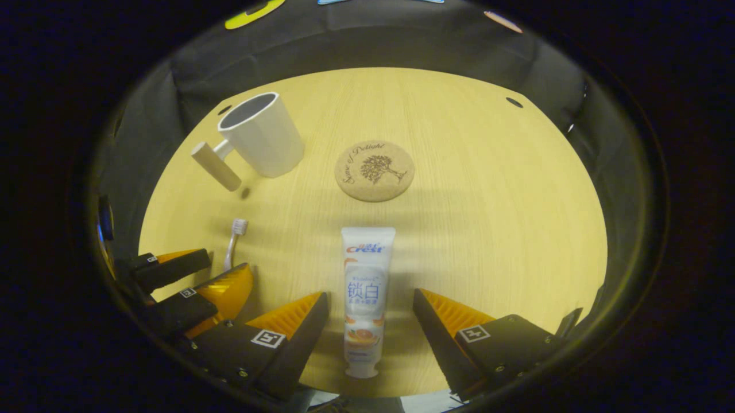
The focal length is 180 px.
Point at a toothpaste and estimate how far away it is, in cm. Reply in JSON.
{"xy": [366, 241], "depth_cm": 15.1}
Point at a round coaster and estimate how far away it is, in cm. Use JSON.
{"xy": [374, 170], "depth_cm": 19.2}
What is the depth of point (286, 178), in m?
0.21
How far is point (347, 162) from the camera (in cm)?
19.9
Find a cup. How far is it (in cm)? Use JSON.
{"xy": [256, 127], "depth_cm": 12.8}
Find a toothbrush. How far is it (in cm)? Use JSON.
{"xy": [238, 224], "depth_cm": 17.3}
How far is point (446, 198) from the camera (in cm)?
18.1
